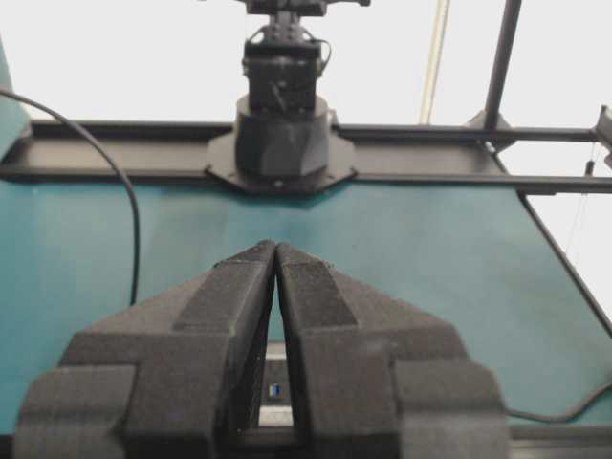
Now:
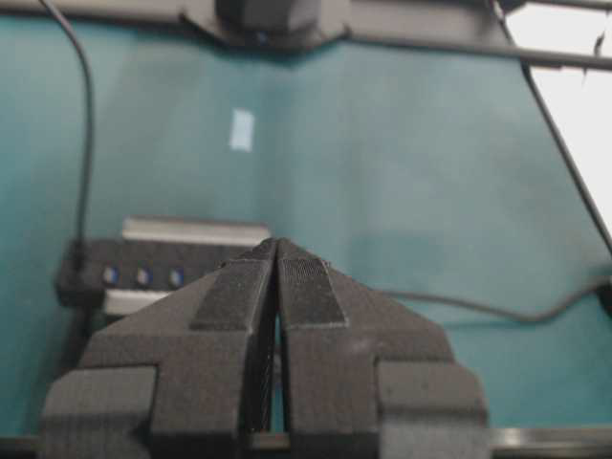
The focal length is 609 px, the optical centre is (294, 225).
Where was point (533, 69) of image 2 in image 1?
[529, 196]
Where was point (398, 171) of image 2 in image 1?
[411, 292]
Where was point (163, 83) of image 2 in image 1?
[191, 229]
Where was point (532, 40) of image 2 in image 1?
[524, 170]
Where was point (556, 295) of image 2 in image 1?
[575, 396]
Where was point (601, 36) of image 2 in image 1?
[591, 161]
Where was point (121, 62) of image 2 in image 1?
[154, 213]
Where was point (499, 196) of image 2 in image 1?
[509, 309]
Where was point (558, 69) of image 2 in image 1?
[554, 194]
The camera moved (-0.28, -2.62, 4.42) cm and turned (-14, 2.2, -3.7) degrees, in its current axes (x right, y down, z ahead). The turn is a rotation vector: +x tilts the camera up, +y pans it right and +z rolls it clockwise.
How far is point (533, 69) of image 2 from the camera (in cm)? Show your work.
Same point in image 1: (529, 196)
Lens distortion: small
Corrected for the turn = (529, 196) rotated by (14, -2.2, 3.7) degrees = (517, 59)
Disparity in x = 517 - 533 = -16 px
Pixels from centre = 517 - 294 = 223 px
Depth = (focal length × move right - pixels from centre × move ahead) / disparity = (609 × (-0.28) - 223 × 4.42) / (-16) = (-170.52 - 985.66) / (-16) = -1156.18 / (-16) = 72.3 cm
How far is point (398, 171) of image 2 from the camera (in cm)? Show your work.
Same point in image 1: (411, 292)
Lens distortion: small
Corrected for the turn = (411, 292) rotated by (14, -2.2, 3.7) degrees = (387, 149)
Disparity in y = 149 - 171 = -22 px
Pixels from centre = 149 - 225 = -76 px
Depth = (focal length × move down - pixels from centre × move ahead) / disparity = (609 × (-2.62) - (-76) × 4.42) / (-22) = (-1595.58 - (-335.92)) / (-22) = -1259.66 / (-22) = 57.3 cm
